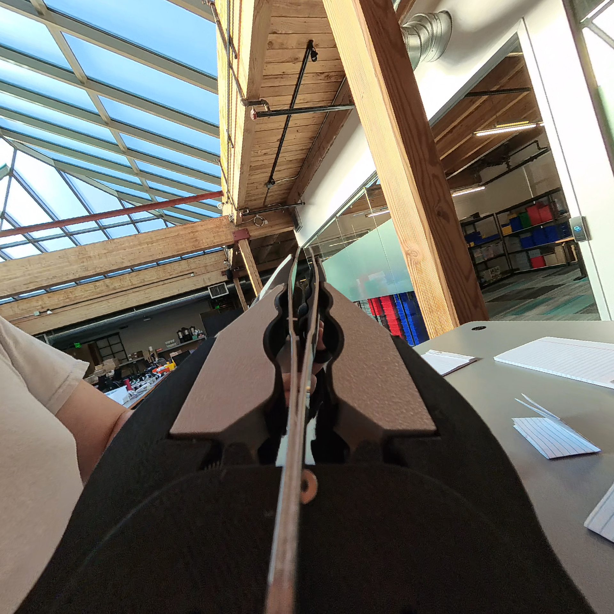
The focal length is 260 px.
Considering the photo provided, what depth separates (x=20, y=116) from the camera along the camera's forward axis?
450.2cm

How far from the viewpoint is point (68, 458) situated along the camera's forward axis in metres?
0.257

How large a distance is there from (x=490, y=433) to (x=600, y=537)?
25.4 cm

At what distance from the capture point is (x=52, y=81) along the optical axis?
3749 mm

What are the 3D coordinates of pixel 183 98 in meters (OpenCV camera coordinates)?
(-1.762, -2.982, 3.682)

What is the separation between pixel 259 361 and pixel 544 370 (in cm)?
52.5

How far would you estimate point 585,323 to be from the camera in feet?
1.759

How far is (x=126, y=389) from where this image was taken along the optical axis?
3620 millimetres

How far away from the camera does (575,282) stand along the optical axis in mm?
4544

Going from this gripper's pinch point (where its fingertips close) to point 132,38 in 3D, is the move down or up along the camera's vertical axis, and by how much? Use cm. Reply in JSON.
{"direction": "up", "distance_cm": 310.2}

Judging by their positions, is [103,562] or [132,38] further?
[132,38]

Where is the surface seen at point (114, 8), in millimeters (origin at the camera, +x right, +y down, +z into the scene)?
(-2028, -3133, 2706)

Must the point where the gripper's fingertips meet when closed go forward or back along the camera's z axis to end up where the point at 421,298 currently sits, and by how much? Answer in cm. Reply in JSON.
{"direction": "forward", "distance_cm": 96.0}

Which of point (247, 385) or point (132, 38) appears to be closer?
point (247, 385)

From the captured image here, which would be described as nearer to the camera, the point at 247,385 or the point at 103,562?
the point at 103,562

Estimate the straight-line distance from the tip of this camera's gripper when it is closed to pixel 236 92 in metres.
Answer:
3.266

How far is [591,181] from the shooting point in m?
1.468

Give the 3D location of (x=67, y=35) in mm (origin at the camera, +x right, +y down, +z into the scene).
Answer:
(-2839, -3210, 3051)

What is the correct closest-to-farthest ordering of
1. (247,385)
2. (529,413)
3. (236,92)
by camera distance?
(247,385) → (529,413) → (236,92)

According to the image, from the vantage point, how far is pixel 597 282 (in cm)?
158.3

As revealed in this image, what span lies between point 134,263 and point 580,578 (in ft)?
19.667

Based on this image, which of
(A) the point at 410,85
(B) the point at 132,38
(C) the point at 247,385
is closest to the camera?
(C) the point at 247,385

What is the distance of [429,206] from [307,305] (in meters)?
0.991

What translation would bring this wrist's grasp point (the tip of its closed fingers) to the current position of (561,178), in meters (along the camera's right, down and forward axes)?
(1.563, -0.778, 1.429)

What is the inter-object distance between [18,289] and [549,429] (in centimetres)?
663.9

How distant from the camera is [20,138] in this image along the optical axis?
4.918m

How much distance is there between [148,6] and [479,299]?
162.32 inches
